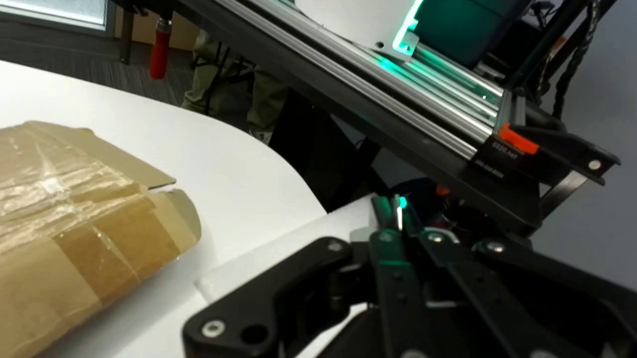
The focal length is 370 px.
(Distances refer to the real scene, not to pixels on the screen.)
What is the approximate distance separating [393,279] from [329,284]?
28 millimetres

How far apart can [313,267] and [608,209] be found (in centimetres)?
133.0

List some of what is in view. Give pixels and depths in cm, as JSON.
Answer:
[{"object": "thin shiny strip", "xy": [399, 218], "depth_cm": 14.5}]

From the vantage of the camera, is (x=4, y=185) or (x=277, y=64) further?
(x=277, y=64)

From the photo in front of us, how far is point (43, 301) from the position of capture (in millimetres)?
155

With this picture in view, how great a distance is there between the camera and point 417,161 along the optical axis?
1.172 ft

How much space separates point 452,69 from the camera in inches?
21.08

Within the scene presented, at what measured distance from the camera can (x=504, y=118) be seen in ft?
1.421

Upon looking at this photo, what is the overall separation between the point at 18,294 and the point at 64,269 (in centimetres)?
1.8

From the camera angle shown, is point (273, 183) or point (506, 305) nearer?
point (506, 305)

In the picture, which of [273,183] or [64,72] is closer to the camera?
[273,183]

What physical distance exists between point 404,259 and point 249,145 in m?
0.332

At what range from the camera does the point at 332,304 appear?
4.86 inches

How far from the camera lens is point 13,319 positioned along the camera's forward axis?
14.6 centimetres

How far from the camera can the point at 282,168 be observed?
409mm

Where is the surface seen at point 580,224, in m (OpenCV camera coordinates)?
(0.830, 0.142, 1.173)

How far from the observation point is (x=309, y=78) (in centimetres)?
39.4

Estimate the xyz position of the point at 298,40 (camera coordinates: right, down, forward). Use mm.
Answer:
(-27, -164, 427)
